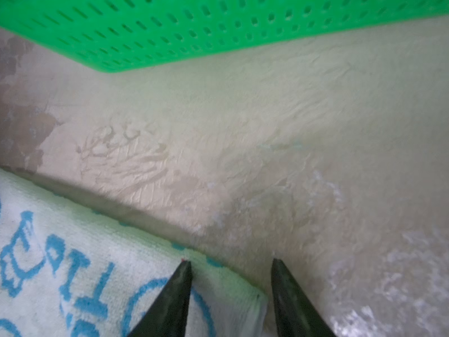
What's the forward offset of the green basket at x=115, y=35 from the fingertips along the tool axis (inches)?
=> 1.9in
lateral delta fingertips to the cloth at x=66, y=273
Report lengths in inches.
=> Left by 3.9in
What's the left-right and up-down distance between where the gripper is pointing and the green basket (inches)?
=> Left by 2.2in and up by 3.9in
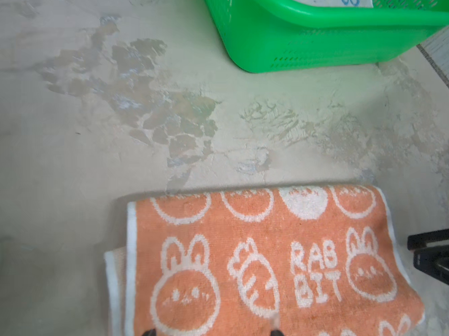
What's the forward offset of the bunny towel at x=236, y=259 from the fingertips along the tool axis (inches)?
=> 3.3in
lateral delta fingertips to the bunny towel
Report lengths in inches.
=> Right by 0.8in
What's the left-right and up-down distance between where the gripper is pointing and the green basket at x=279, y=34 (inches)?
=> Right by 2.6in and up by 4.5in
